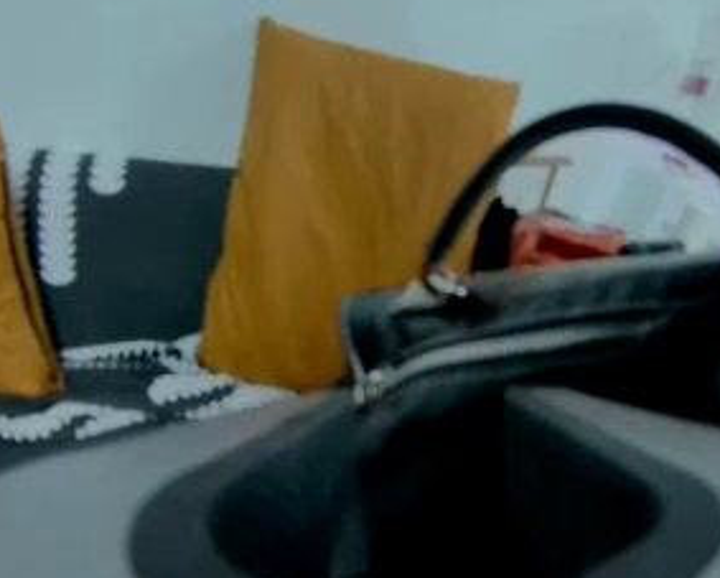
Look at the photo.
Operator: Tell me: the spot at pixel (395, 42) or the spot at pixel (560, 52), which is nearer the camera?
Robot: the spot at pixel (395, 42)
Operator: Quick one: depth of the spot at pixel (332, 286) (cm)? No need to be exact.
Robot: approx. 49 cm
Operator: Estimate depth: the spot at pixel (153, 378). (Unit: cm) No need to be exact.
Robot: approx. 52 cm
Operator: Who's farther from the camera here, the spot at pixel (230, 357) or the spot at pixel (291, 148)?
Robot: the spot at pixel (230, 357)
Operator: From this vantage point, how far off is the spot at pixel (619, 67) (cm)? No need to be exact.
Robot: approx. 72 cm
